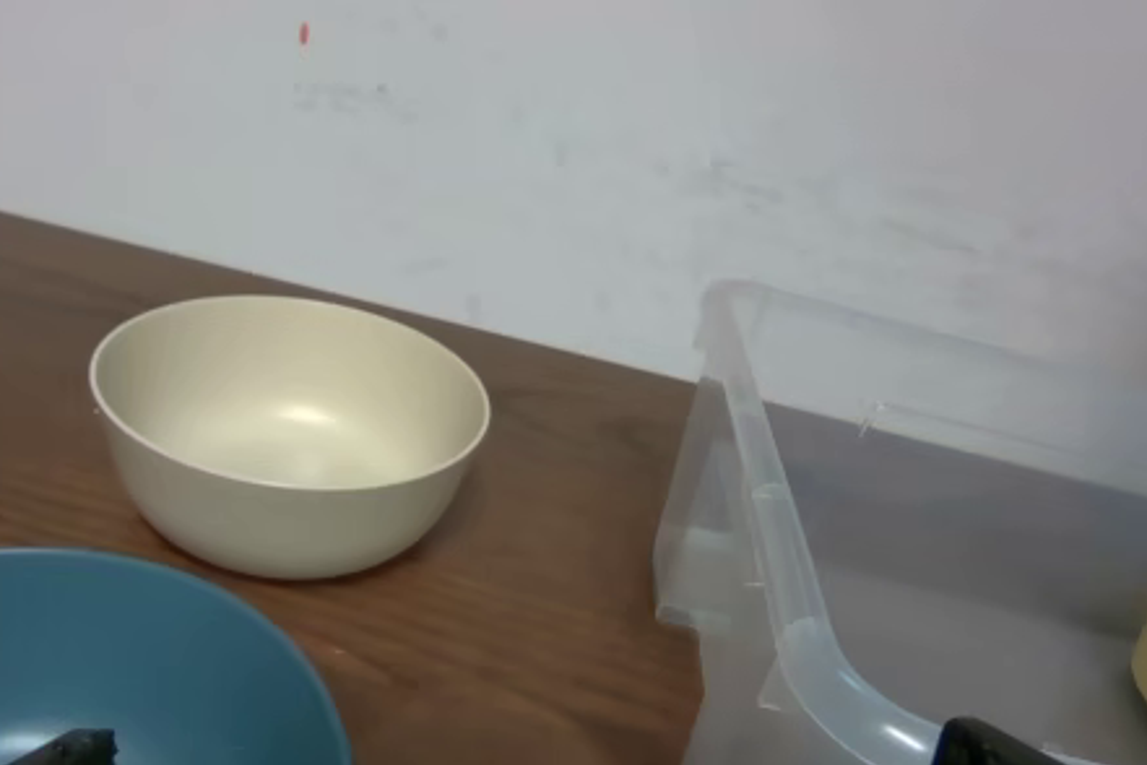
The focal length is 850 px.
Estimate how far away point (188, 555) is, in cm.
35.2
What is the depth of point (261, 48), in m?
0.530
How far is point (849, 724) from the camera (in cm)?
16.0
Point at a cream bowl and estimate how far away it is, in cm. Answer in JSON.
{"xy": [297, 417], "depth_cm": 43.8}
